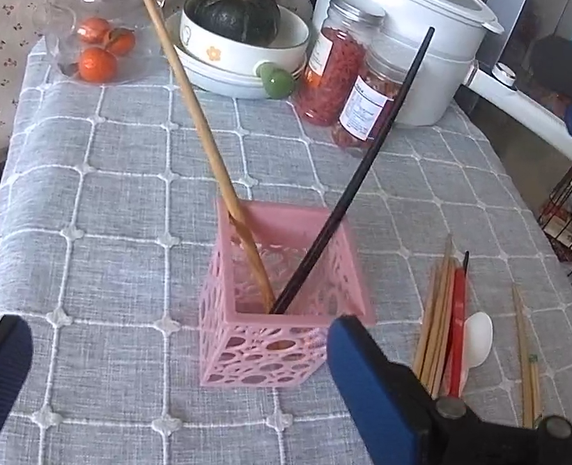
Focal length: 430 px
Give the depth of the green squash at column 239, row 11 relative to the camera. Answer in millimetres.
The z-distance from the camera to the green squash at column 239, row 11 is 409 mm.
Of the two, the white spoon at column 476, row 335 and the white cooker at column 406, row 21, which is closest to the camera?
Of the white spoon at column 476, row 335 and the white cooker at column 406, row 21, the camera is closer to the white spoon.
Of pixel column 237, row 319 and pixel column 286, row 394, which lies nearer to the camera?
Between pixel column 237, row 319 and pixel column 286, row 394, the one more in the foreground is pixel column 237, row 319.
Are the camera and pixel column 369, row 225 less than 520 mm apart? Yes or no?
Yes.
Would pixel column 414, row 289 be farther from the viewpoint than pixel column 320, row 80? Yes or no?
No.
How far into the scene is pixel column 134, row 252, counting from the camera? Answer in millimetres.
The camera's distance to pixel column 134, row 252 comes out to 299 mm.
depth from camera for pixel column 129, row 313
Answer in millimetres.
The depth of pixel column 129, row 313 is 270 mm.
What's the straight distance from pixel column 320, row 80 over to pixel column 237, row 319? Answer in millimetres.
Taking depth into account, pixel column 320, row 80 and pixel column 237, row 319 are 324 mm apart.
